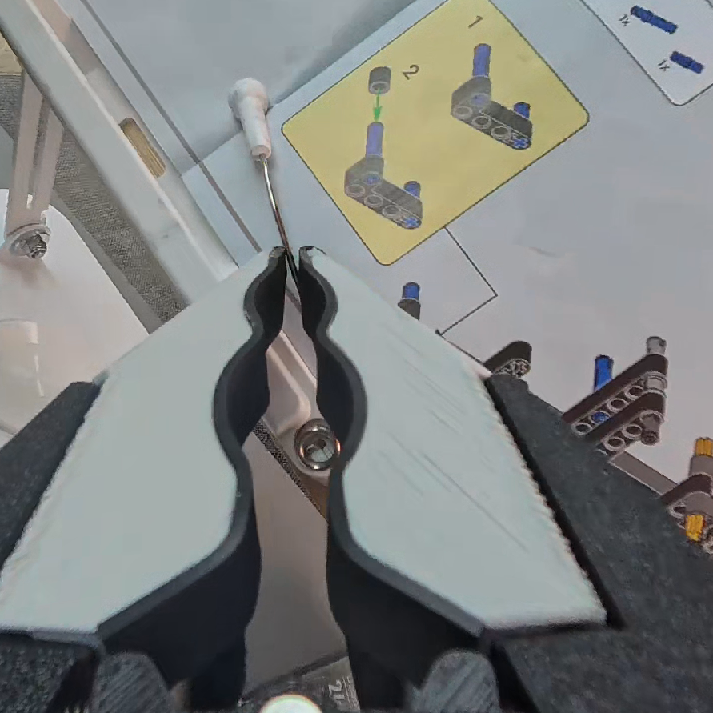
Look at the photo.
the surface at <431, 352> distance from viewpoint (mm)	103
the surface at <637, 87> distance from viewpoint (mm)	154
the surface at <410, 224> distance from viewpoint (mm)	156
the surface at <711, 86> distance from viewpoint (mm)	152
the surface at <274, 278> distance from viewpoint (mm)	122
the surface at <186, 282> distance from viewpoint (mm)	154
